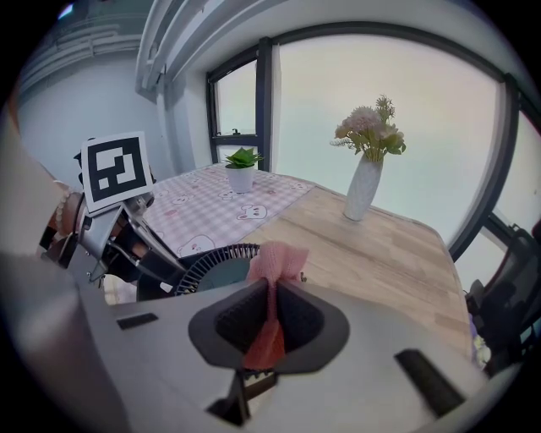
Let me check the distance from pixel (266, 183) to pixel (309, 304). (in meters) A rough figure will do. Leave out the unit. 0.54
For this image, determine the depth of the spot at (207, 265). (in meters) A rough figure will do. Leave out the unit. 0.14
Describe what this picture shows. A gripper holds a piece of pink cloth in front of a wooden table with a checked tablecloth, a small potted plant and a white vase of flowers, with large windows behind.
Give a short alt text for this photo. Wrist-camera view of a gripper with pink fabric near a table by large windows.
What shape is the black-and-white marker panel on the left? The marker panel is square.
how far apart the spot at (207, 265) and pixel (226, 115)
(in meters) A rough figure will do. Leave out the unit. 1.71
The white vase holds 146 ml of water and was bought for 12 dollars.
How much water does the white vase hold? The white vase holds 146 ml of water.
